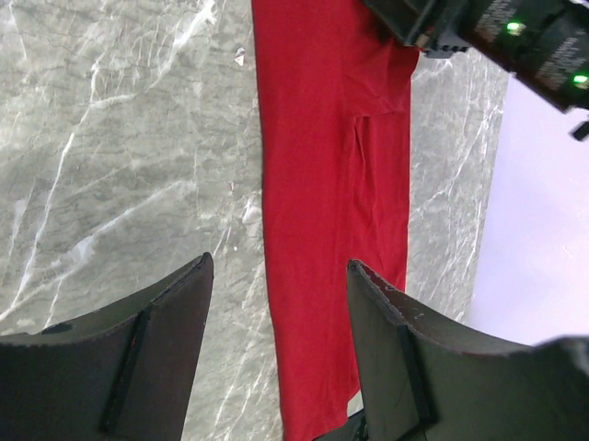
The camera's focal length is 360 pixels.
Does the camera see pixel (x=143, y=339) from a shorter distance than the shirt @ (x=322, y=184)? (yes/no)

yes

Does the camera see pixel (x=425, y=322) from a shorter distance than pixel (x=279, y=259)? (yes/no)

yes

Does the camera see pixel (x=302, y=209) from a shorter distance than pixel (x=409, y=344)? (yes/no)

no

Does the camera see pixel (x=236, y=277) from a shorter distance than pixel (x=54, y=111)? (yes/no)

no

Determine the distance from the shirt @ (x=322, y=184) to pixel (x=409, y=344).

Around 30 centimeters.

